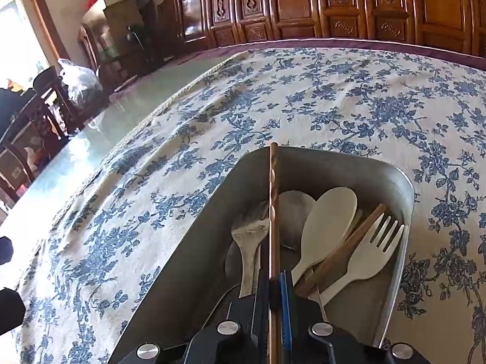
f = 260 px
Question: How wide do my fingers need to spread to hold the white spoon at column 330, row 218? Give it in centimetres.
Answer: roughly 2.9 centimeters

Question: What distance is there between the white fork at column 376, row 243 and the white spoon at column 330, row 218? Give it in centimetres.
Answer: roughly 3.6 centimeters

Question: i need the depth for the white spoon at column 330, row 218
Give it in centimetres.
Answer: roughly 17.5 centimeters

